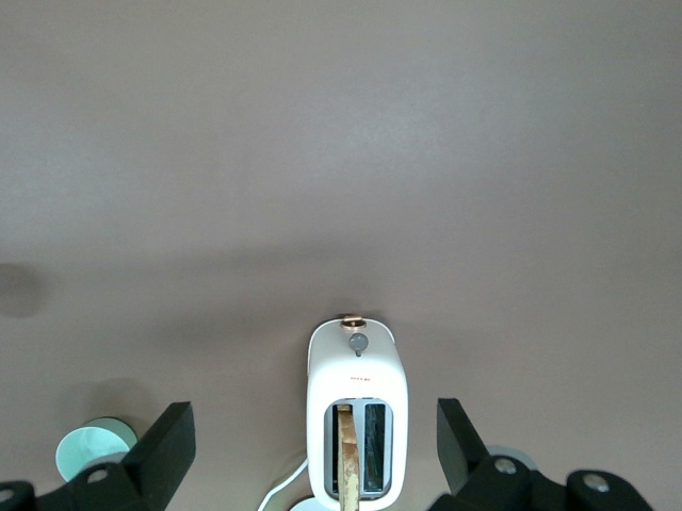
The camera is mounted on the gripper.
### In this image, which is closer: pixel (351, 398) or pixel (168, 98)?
pixel (351, 398)

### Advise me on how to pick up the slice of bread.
Pinch the exposed top edge of the slice gently from both sides and lift it straight out of the slot.

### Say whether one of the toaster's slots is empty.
Yes, the right slot is empty.

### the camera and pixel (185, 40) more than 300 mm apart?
yes

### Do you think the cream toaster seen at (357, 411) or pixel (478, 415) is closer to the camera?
cream toaster seen at (357, 411)

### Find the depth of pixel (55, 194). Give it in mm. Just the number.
618

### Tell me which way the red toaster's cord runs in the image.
The toaster is white; its cord runs left.

